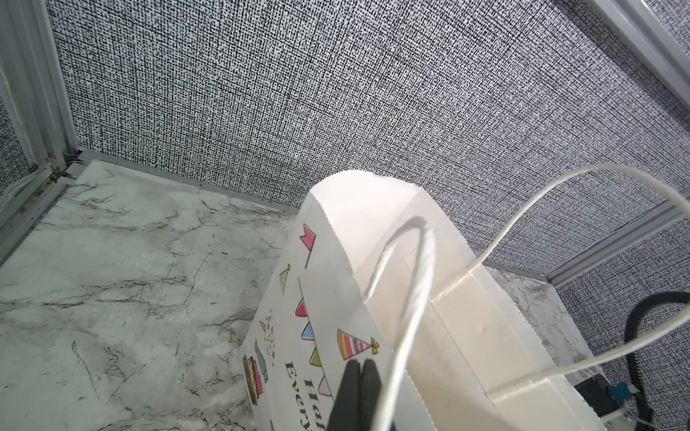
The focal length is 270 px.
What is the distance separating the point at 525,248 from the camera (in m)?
0.71

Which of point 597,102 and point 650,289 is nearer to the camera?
point 597,102

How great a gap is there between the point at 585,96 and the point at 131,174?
0.73m

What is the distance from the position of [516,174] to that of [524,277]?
353 mm

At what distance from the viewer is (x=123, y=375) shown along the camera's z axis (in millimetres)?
274

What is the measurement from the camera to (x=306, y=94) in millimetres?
407

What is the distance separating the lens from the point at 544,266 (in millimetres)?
785

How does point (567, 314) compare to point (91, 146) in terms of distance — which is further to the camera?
point (567, 314)

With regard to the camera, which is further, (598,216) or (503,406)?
(598,216)

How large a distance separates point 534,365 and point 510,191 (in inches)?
19.57

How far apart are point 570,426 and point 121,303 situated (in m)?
0.41

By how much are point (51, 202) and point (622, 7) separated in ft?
2.43

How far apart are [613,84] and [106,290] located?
0.77 metres

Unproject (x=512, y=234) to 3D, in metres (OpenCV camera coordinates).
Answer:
(0.422, 0.044, 0.667)

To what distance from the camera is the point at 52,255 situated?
310 mm

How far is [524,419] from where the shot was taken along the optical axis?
0.536ft

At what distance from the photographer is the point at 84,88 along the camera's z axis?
14.66 inches

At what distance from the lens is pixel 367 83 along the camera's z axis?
40.4 centimetres

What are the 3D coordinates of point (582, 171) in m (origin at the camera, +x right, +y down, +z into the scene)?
(0.245, -0.042, 0.271)

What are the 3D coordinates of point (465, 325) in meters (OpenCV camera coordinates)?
(0.084, 0.072, 0.185)

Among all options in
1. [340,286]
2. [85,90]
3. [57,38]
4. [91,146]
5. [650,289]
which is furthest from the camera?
[650,289]

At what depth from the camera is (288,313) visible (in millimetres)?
179

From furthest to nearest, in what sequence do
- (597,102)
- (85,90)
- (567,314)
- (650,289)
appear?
1. (567,314)
2. (650,289)
3. (597,102)
4. (85,90)
